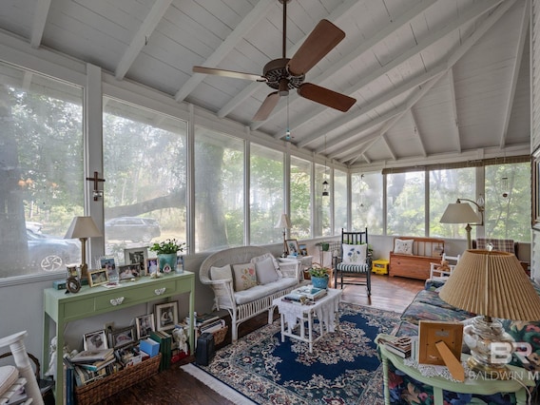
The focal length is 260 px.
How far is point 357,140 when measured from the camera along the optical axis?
5920 mm

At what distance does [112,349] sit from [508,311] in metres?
2.87

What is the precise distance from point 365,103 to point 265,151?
188 centimetres

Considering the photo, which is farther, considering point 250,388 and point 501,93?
point 501,93

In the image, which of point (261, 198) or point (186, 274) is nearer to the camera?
point (186, 274)

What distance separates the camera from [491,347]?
1.20m

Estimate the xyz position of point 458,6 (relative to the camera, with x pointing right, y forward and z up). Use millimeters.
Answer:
(1963, 2634, 2037)

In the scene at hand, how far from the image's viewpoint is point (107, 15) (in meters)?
2.29

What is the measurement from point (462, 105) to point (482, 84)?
1.91 feet

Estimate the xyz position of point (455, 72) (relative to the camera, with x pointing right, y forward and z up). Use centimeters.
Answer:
(279, 380, 194)

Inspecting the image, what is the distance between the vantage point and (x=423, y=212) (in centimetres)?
613

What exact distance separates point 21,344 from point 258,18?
3004 mm

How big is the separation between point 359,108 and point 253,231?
273cm

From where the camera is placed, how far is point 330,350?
2761mm

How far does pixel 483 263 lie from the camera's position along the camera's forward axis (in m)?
1.18

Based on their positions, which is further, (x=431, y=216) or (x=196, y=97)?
(x=431, y=216)

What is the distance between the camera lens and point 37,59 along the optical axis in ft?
7.78

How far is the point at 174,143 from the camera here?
340cm

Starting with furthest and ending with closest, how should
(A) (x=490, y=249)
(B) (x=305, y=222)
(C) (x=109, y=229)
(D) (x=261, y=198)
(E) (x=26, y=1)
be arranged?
(B) (x=305, y=222), (D) (x=261, y=198), (C) (x=109, y=229), (E) (x=26, y=1), (A) (x=490, y=249)

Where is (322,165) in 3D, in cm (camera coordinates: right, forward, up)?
(131, 637, 90)

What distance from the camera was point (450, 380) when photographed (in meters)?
1.20

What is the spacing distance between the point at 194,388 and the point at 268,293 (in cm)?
145

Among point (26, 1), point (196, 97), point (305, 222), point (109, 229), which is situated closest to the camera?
point (26, 1)
